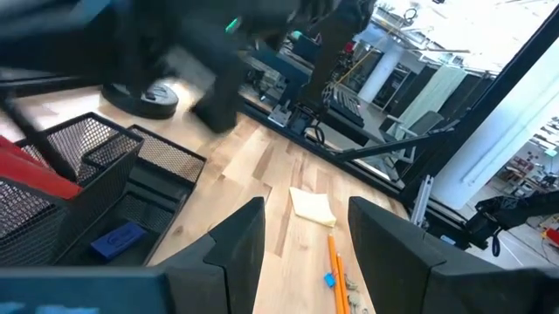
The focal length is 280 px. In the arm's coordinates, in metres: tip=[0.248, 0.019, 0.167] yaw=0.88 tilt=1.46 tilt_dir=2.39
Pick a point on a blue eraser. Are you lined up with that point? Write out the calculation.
Blue eraser: pixel (120, 238)
Going straight down, the gripper lands: below the image
Error right in the image ≈ -0.085 m
Error up in the image ≈ 0.109 m
Image right, in the arm's axes = (cos(yaw), sin(yaw)) = (cos(0.88), sin(0.88)) = (0.637, 0.771)
Image up, in the arm's axes = (-sin(yaw), cos(yaw)) = (-0.771, 0.637)
Move = error right × image right + error up × image up = -0.085 × (0.637, 0.771) + 0.109 × (-0.771, 0.637) = (-0.138, 0.004) m
New position = tip + move = (0.248, 0.019) + (-0.138, 0.004) = (0.110, 0.023) m
Length of the move = √((-0.138)² + 0.004²) = 0.138 m
Lined up (within 0.02 m)? 0.138 ≥ 0.02, so no
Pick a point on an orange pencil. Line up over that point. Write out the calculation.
Orange pencil: pixel (334, 269)
Going straight down, the gripper lands: below the image
Error right in the image ≈ 0.174 m
Error up in the image ≈ 0.189 m
Image right, in the arm's axes = (cos(yaw), sin(yaw)) = (cos(0.88), sin(0.88)) = (0.637, 0.771)
Image up, in the arm's axes = (-sin(yaw), cos(yaw)) = (-0.771, 0.637)
Move = error right × image right + error up × image up = 0.174 × (0.637, 0.771) + 0.189 × (-0.771, 0.637) = (-0.035, 0.255) m
New position = tip + move = (0.248, 0.019) + (-0.035, 0.255) = (0.213, 0.274) m
Length of the move = √((-0.035)² + 0.255²) = 0.257 m
Lined up to begin with (within 0.02 m)? 0.257 ≥ 0.02, so no
